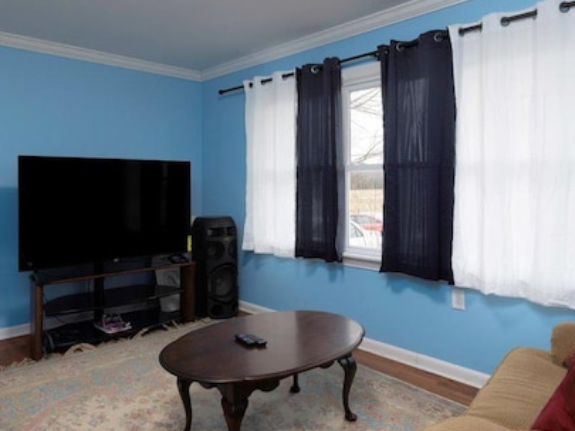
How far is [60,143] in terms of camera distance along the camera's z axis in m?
3.57

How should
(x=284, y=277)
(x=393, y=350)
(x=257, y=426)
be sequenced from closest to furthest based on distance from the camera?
(x=257, y=426) < (x=393, y=350) < (x=284, y=277)

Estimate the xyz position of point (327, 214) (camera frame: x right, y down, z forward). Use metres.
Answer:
(0.29, -0.01, 3.49)

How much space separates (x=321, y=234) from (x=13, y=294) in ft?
8.41

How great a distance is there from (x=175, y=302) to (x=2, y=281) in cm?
145

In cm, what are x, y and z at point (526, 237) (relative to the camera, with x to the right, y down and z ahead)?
(131, 11, 266)

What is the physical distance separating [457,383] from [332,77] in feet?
7.41

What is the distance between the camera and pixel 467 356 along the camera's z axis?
9.69 feet

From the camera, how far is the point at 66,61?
3553 mm

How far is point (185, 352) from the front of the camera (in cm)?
206

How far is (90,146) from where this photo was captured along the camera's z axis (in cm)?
377

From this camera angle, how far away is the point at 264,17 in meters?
3.14

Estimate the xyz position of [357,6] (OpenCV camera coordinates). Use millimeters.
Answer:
(472, -1456, 3027)

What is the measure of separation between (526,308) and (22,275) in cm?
360

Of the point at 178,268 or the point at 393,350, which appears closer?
the point at 393,350

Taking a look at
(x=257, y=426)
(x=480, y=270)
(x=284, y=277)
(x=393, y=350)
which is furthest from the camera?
(x=284, y=277)

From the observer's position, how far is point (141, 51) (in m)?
3.77

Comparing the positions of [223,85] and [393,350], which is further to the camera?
[223,85]

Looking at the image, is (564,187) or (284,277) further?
(284,277)

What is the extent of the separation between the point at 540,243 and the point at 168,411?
7.21 ft

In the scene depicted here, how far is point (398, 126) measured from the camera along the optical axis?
10.0 ft

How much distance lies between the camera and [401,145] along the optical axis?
3062mm

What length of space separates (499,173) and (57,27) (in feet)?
10.6
